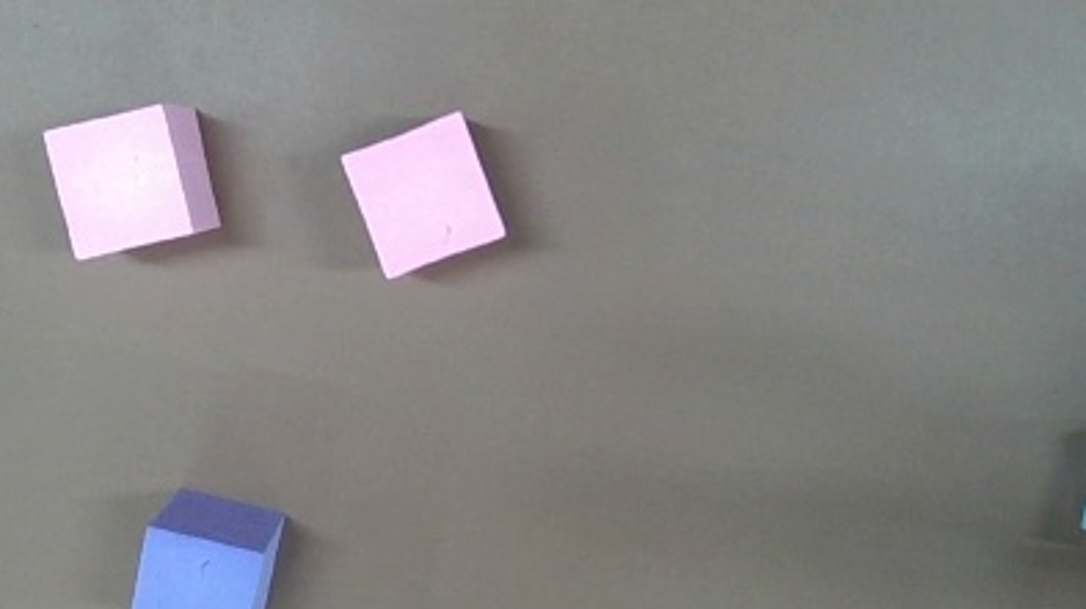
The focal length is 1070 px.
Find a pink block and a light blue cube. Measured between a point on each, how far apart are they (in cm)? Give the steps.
Pink block: at (425, 197), depth ≈ 50.1 cm
Light blue cube: at (210, 546), depth ≈ 53.0 cm
Offset in the image plane ≈ 20.1 cm
Depth offset = 53.0 - 50.1 = 2.9 cm
Total distance = sqrt(offset in the image plane^2 + depth offset^2) = sqrt(20.1^2 + 2.9^2) = 20.3 cm
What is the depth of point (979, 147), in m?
0.543
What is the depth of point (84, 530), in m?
0.593
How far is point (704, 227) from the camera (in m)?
0.555
